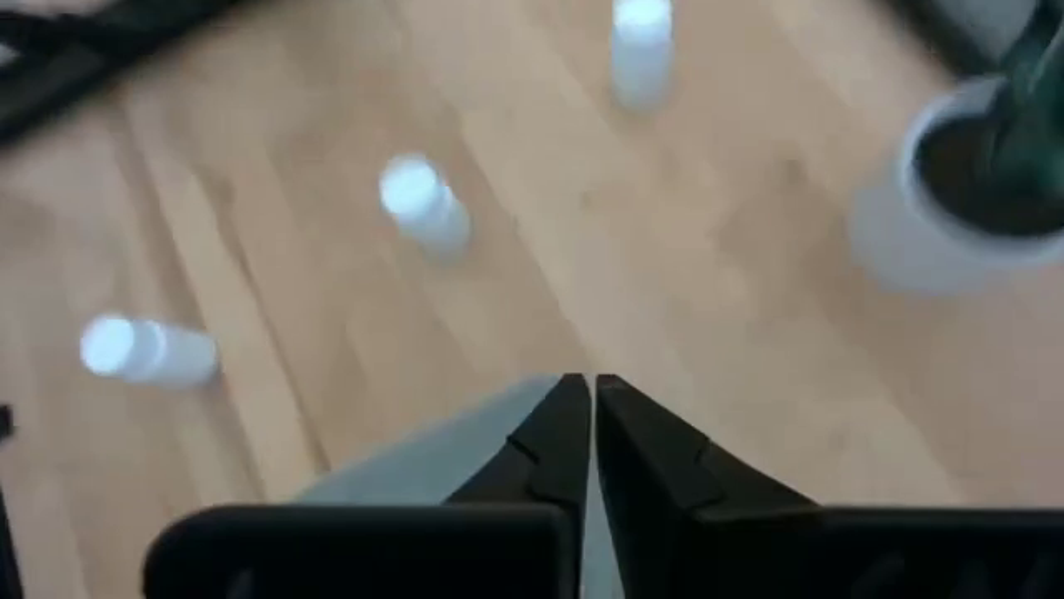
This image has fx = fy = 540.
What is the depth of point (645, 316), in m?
0.349
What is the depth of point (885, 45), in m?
0.371
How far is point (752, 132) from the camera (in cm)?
37.0
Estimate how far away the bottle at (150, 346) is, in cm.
34.0
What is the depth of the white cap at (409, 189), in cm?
31.9
